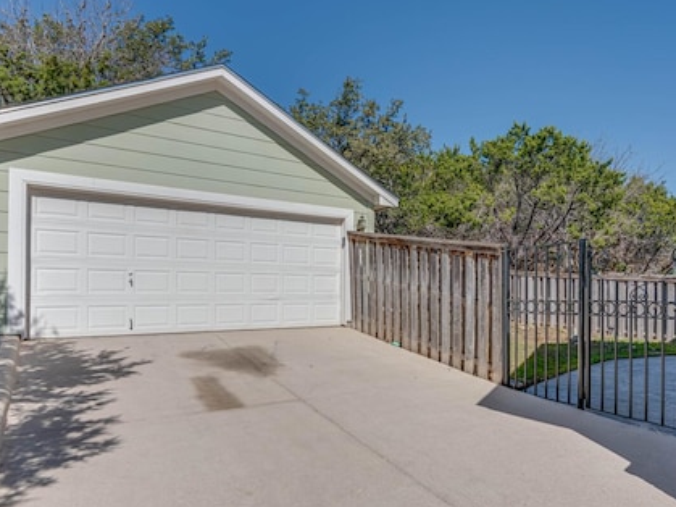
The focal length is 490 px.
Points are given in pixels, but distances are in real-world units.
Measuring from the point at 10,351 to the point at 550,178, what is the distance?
11760mm

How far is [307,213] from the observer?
951cm

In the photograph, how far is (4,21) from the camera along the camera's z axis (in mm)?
18655

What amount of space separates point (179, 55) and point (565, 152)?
17330mm

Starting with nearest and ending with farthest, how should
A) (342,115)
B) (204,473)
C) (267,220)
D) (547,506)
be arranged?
(547,506)
(204,473)
(267,220)
(342,115)

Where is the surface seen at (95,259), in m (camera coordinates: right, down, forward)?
(-3.55, 0.12, 8.02)

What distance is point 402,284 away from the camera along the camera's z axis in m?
7.68

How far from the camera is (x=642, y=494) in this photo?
9.33ft

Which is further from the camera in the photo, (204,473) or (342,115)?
(342,115)

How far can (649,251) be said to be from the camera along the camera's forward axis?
531 inches

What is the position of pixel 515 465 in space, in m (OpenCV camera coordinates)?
(1.29, 1.55, 3.35)

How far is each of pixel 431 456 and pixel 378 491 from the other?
71cm

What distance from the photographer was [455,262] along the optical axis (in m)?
6.57

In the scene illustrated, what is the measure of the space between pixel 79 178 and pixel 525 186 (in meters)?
10.2

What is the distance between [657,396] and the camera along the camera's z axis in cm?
552

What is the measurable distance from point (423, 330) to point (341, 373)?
163cm

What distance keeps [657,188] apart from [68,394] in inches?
611

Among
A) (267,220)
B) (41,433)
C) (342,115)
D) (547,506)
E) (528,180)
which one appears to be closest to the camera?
(547,506)

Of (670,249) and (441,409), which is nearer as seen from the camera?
(441,409)

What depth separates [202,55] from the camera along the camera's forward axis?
947 inches

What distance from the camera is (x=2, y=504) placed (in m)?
3.05

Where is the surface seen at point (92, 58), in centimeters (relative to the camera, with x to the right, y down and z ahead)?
(-820, -658, 1887)

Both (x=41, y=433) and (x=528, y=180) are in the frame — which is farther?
(x=528, y=180)
